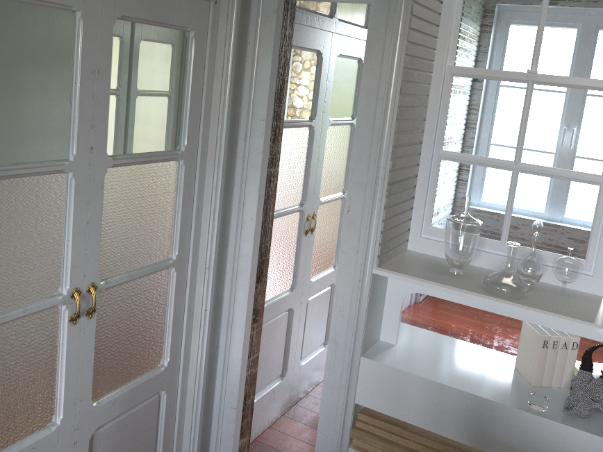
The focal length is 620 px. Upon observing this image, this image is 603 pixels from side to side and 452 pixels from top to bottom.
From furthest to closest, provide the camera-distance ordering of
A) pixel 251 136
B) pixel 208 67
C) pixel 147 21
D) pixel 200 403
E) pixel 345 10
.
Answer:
1. pixel 345 10
2. pixel 200 403
3. pixel 251 136
4. pixel 208 67
5. pixel 147 21

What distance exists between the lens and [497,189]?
234cm

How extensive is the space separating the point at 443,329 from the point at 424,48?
10.4 feet

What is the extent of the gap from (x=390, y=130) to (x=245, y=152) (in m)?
0.61

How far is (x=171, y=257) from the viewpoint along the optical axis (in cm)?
233

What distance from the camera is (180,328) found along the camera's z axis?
96.6 inches

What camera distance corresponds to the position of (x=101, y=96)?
1.82 m

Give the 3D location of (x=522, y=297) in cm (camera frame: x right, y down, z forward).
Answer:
(74, 24, 208)

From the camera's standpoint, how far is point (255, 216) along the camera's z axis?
245 centimetres

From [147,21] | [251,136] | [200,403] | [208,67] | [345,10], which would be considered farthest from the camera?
[345,10]

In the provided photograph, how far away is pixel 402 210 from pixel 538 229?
1.62 feet

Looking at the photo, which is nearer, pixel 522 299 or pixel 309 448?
pixel 522 299

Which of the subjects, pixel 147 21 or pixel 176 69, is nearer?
pixel 147 21

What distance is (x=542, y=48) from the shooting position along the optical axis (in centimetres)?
218

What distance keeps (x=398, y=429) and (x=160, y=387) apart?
913mm

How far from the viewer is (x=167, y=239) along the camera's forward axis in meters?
2.28

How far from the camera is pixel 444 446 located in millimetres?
2254

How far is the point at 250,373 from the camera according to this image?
2803mm

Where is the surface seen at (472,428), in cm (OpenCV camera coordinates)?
(58, 69, 217)

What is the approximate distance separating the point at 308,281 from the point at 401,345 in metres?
1.03

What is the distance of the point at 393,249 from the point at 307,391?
166cm

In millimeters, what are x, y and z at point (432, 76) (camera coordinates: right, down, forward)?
(509, -580, 2354)
